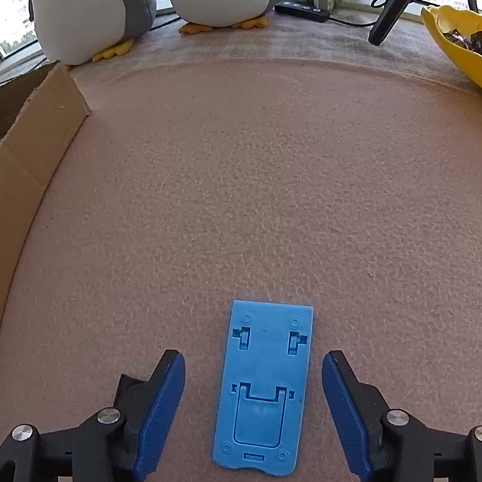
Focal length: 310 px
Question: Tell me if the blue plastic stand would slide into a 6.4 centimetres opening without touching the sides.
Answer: Yes

